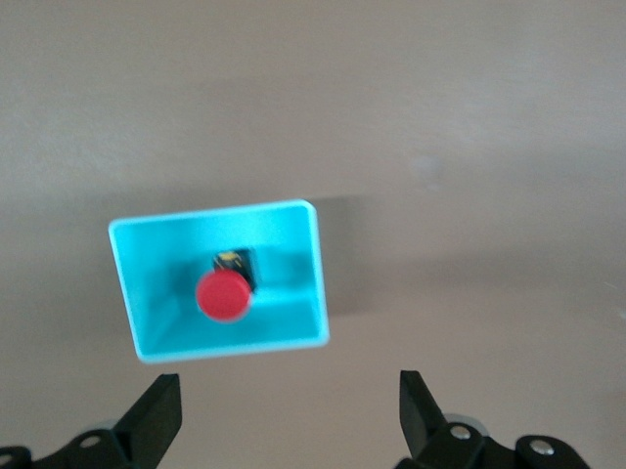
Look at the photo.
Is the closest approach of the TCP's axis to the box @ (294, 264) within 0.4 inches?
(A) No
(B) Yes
(A) No
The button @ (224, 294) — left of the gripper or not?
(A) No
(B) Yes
(B) Yes
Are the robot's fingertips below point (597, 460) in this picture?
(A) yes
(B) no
(B) no
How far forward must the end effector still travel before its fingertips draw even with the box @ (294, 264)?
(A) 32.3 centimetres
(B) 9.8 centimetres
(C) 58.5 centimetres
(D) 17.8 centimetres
(D) 17.8 centimetres
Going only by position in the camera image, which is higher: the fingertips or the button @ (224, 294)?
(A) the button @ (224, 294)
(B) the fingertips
(A) the button @ (224, 294)
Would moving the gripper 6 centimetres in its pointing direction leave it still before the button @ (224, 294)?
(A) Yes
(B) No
(A) Yes
